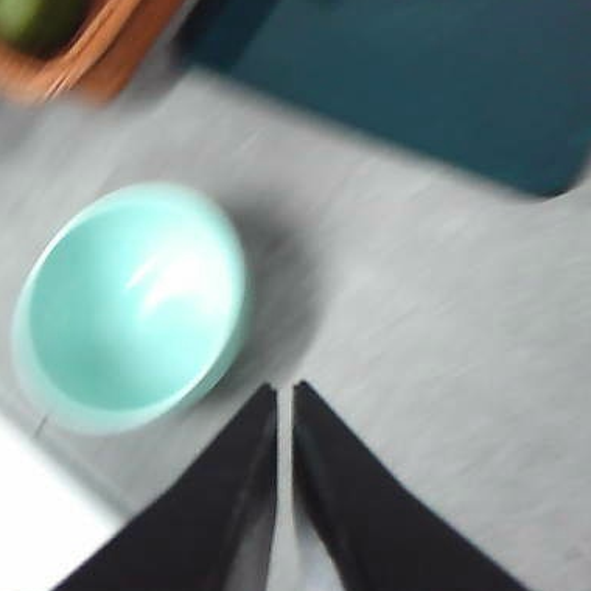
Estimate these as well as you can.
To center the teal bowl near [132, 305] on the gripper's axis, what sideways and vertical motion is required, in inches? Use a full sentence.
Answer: In the end effector's frame, pointing the fingers straight at the teal bowl near [132, 305] calls for a shift of 3.3 inches left and 4.3 inches down.
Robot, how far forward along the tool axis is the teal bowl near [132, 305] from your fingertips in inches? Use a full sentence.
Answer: Projected onto the approach axis, the distance from the fingertips to the teal bowl near [132, 305] comes to 10.0 inches.
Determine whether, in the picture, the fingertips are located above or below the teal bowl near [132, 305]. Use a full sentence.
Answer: In the picture, the fingertips are below the teal bowl near [132, 305].
